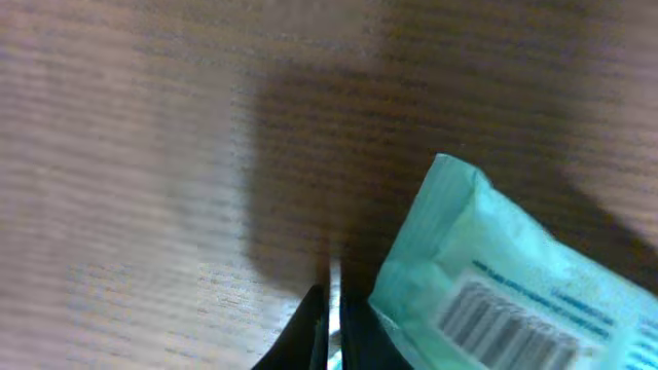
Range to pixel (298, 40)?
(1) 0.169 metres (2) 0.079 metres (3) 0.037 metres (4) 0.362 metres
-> 2
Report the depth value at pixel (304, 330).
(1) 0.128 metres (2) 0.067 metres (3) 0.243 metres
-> 2
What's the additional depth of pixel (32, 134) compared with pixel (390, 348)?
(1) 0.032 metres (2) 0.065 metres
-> 1
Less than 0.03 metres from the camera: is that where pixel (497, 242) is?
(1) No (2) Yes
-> 1
